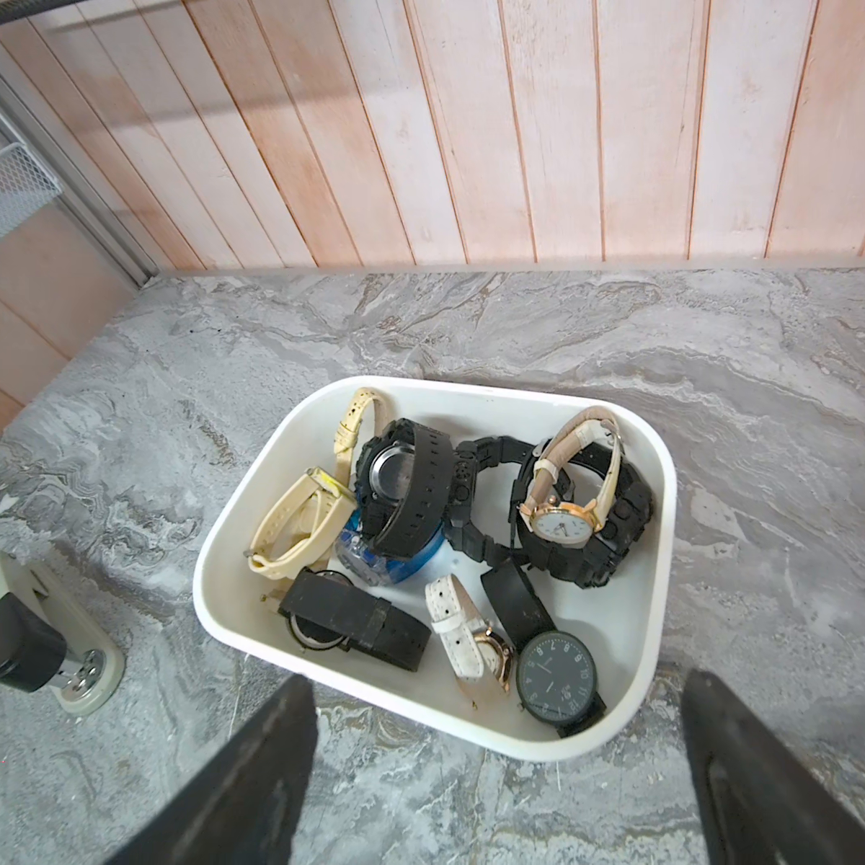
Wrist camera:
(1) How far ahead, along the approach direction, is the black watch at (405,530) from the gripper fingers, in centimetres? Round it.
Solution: 14 centimetres
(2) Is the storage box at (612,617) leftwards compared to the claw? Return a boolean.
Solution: false
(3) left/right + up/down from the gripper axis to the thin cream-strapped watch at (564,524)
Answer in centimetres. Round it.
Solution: right 3 centimetres and down 6 centimetres
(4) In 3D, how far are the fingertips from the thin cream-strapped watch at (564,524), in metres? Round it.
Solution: 0.14 metres
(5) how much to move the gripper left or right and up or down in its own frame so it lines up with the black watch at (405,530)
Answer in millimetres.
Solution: left 54 millimetres and down 70 millimetres
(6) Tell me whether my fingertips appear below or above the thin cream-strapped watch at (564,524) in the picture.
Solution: below
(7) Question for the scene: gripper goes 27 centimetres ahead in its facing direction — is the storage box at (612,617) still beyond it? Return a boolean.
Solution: false
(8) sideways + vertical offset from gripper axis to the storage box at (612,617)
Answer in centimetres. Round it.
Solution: right 6 centimetres and down 11 centimetres
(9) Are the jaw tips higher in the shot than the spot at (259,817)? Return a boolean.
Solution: true
